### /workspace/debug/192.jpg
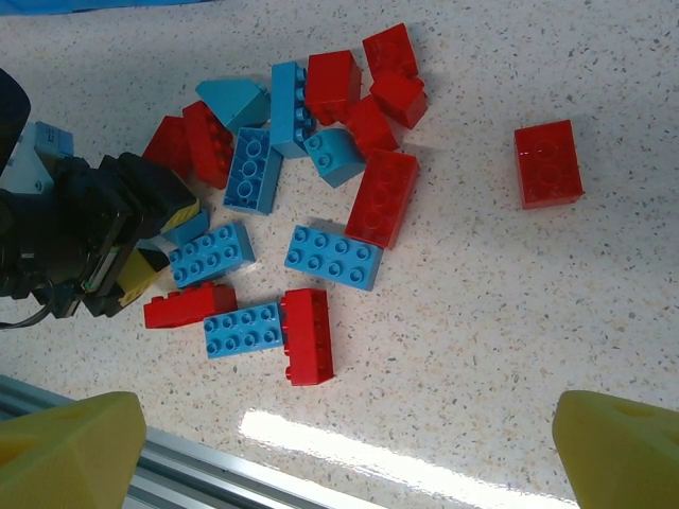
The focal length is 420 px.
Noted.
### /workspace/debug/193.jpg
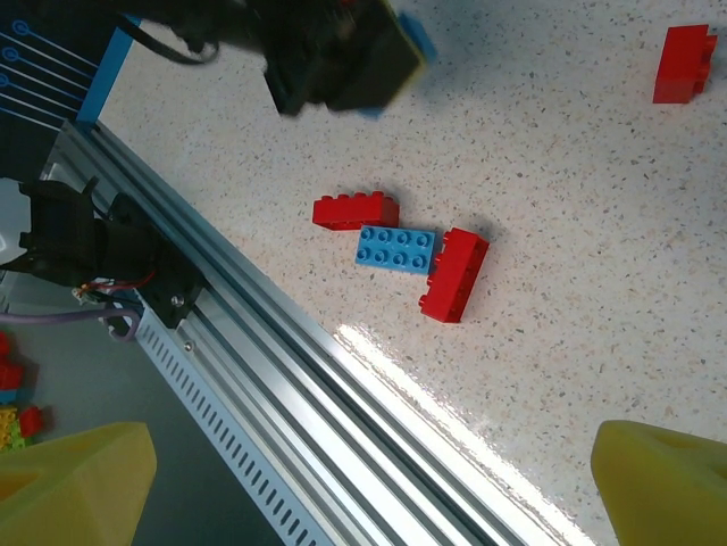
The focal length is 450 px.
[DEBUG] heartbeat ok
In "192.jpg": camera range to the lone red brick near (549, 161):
10 in
